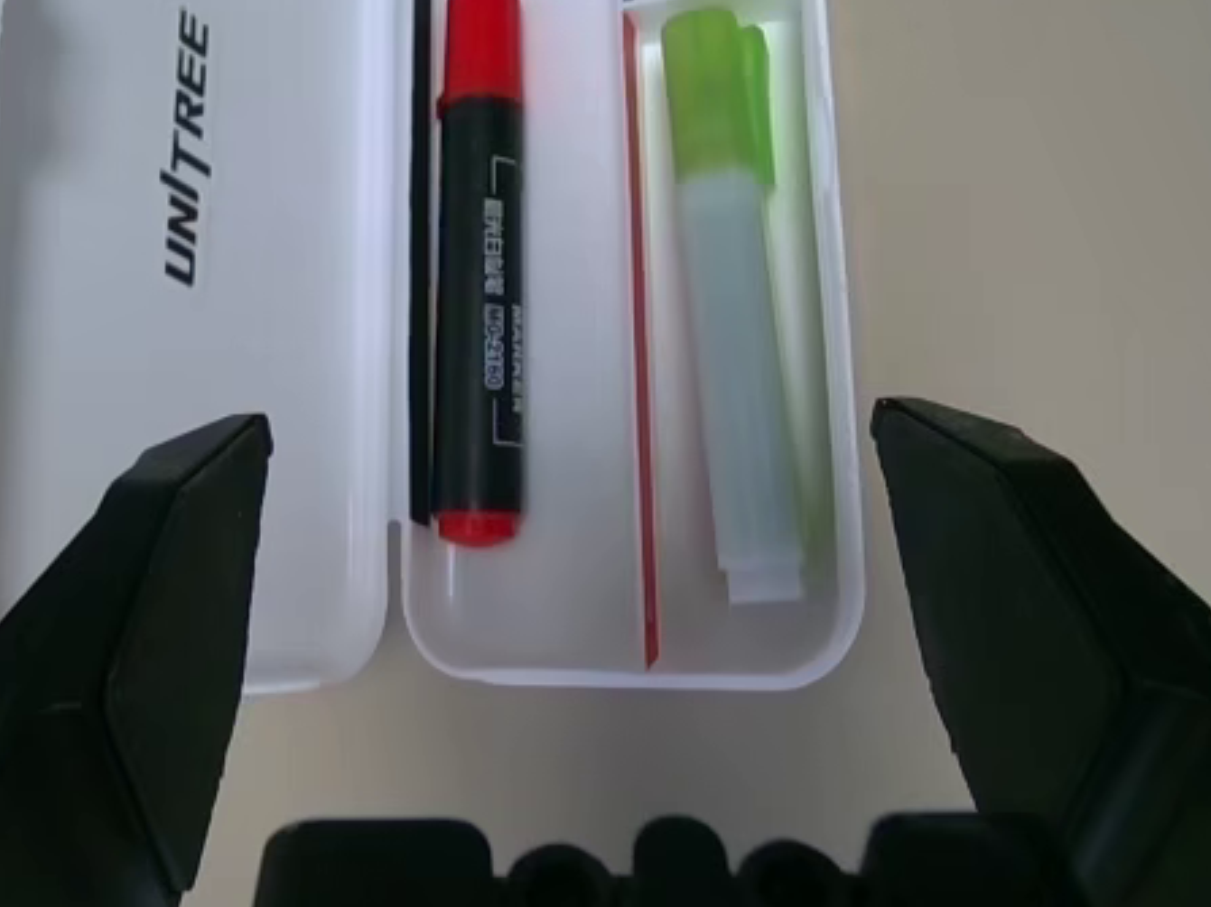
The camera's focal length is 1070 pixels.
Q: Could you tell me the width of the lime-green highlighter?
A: Best guess: 1.4 cm.
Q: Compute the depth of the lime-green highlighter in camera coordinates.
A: It's about 19.9 cm away.
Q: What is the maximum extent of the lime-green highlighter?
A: Estimated 11.1 cm.
